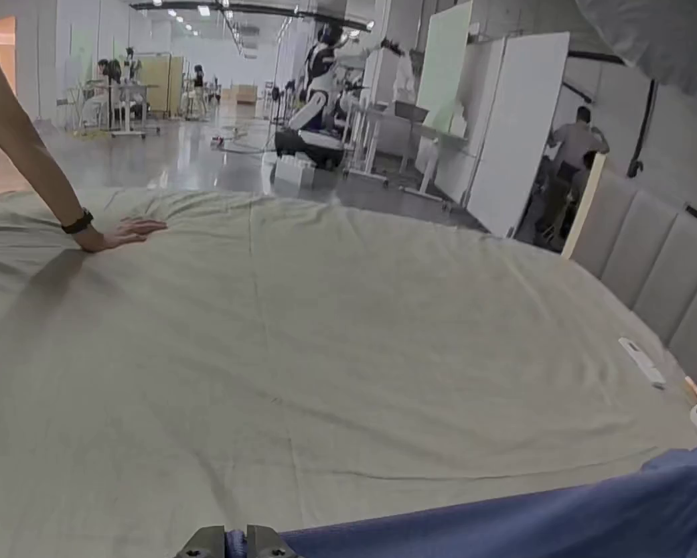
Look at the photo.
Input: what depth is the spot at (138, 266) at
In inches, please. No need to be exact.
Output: 19
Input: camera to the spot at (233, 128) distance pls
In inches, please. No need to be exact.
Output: 220
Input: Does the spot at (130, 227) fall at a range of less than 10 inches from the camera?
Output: No
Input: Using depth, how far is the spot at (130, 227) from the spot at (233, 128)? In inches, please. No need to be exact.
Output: 222
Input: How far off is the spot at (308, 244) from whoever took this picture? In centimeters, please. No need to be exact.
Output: 69
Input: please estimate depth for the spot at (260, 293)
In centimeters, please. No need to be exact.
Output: 50
